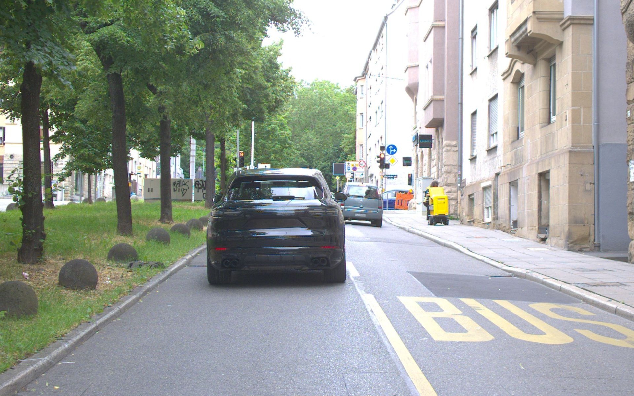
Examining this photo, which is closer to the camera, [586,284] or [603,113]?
[586,284]

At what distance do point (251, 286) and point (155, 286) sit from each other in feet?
4.94

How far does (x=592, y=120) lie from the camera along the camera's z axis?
2630 centimetres

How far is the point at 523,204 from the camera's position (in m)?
33.6

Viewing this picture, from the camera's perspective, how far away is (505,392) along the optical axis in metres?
8.22

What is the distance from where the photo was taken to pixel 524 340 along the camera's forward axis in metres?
10.9

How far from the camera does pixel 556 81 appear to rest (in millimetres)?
29683

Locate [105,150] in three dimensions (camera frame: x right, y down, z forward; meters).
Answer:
(-7.14, -1.48, 38.61)

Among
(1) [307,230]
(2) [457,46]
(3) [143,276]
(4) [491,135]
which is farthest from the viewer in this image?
(2) [457,46]

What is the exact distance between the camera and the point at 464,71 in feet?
161

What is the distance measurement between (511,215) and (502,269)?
44.5ft

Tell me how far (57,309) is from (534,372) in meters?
5.04

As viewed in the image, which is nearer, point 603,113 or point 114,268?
point 114,268

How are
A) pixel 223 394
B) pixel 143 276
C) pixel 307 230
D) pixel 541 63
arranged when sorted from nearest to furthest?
pixel 223 394
pixel 307 230
pixel 143 276
pixel 541 63

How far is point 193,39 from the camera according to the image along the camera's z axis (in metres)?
18.1

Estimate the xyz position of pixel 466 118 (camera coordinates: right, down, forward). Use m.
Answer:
(6.56, -3.22, 48.87)

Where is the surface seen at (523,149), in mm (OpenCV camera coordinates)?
(6176, -1305, 33545)

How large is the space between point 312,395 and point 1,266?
8.37 metres

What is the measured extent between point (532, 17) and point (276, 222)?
1530 centimetres

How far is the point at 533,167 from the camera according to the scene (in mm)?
31498

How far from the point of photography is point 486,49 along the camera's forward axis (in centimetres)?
4196

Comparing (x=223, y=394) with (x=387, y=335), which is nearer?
(x=223, y=394)

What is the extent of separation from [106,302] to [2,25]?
3671mm
